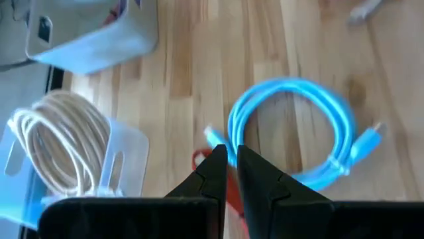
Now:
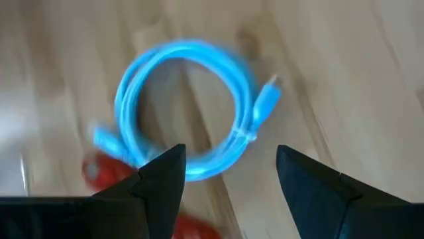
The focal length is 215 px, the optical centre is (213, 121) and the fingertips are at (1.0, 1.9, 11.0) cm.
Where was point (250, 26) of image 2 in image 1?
[359, 78]
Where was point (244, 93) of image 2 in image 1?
[345, 132]
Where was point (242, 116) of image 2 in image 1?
[340, 151]
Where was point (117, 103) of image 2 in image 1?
[231, 118]
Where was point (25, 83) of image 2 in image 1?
[164, 87]
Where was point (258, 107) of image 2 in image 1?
[357, 147]
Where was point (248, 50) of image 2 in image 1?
[353, 97]
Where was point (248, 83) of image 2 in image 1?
[350, 125]
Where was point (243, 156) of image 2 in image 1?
[331, 186]
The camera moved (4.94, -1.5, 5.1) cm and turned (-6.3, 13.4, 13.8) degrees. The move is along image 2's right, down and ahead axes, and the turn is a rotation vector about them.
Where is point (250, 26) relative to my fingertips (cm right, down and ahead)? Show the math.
Same point in image 1: (359, 78)
Lens distortion: small
With the camera's turn undone = (359, 78) rotated by (6.3, -13.4, -13.8) degrees = (283, 34)
Shift in x = 283 − 250 = 33 px
Pixels from centre = 283 − 213 = 70 px
Depth = (focal length × move right − pixels from centre × move ahead) / shift = (215 × 4.94 − 70 × 5.1) / 33 = (1062.1 − 357) / 33 = 705.1 / 33 = 21.4 cm
Right of the camera = (x − centre x) × depth / focal length = (250 − 213) × 21.4 / 215 = 3.7 cm
Down from the camera = (y − centre y) × depth / focal length = (26 − 121) × 21.4 / 215 = -9.5 cm
Offset = (right, down, depth) − fingertips = (3.7, -9.5, 21.4) − (1.0, 1.9, 11.0) = (2.7, -11.4, 10.4) cm
Between the fingers? no
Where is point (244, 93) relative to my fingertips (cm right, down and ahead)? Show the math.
Same point in image 1: (345, 132)
Lens distortion: small
With the camera's turn undone = (345, 132) rotated by (6.3, -13.4, -13.8) degrees = (281, 85)
Shift in x = 281 − 244 = 37 px
Pixels from centre = 281 − 213 = 68 px
Depth = (focal length × move right − pixels from centre × move ahead) / shift = (215 × 4.94 − 68 × 5.1) / 37 = (1062.1 − 346.8) / 37 = 715.3 / 37 = 19.3 cm
Right of the camera = (x − centre x) × depth / focal length = (244 − 213) × 19.3 / 215 = 2.8 cm
Down from the camera = (y − centre y) × depth / focal length = (93 − 121) × 19.3 / 215 = -2.5 cm
Offset = (right, down, depth) − fingertips = (2.8, -2.5, 19.3) − (1.0, 1.9, 11.0) = (1.8, -4.4, 8.3) cm
Between the fingers? no
